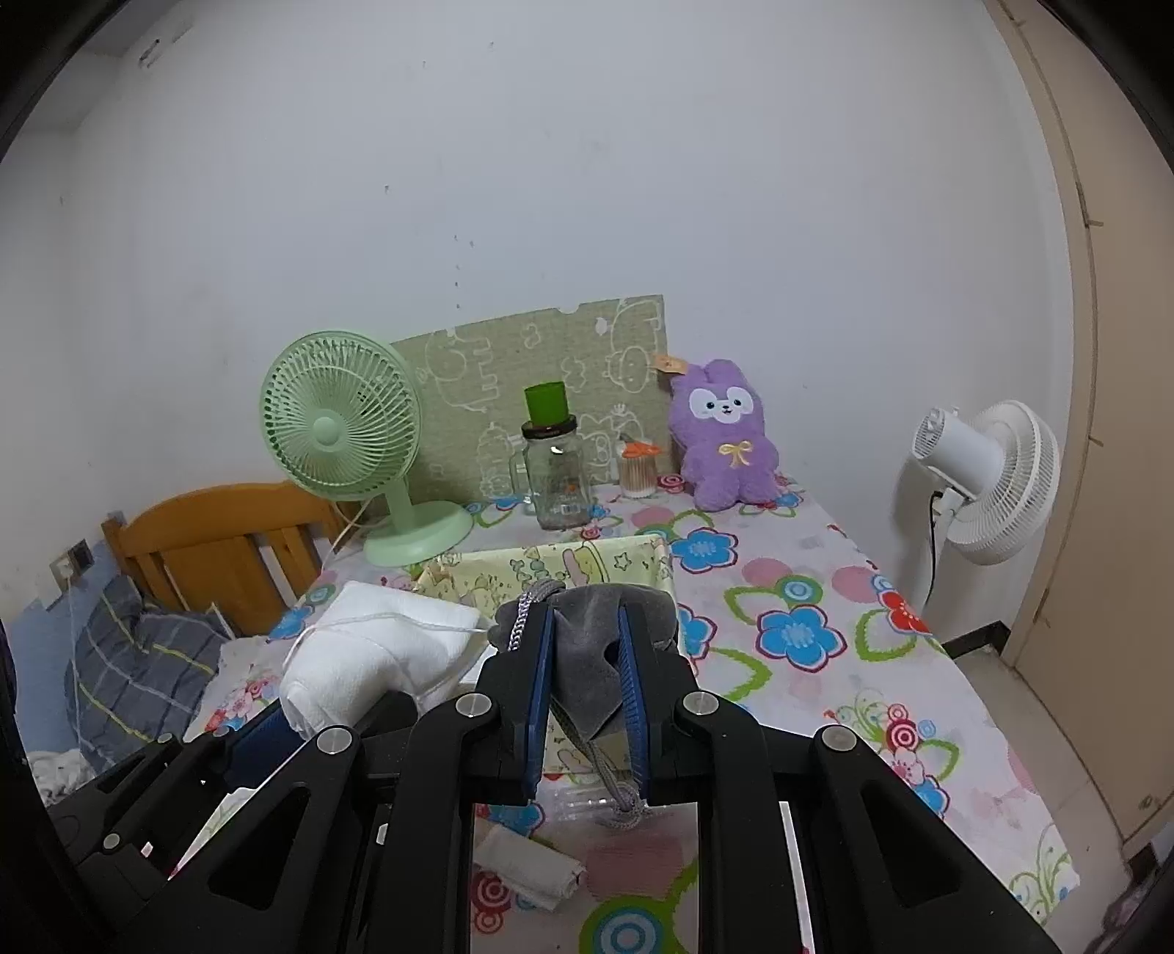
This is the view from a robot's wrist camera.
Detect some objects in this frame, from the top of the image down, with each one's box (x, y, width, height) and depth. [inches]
green patterned board: [395, 296, 277, 207]; 25.9 in
green desk fan: [260, 331, 213, 236]; 17.5 in
purple plush toy: [669, 359, 110, 152]; 22.6 in

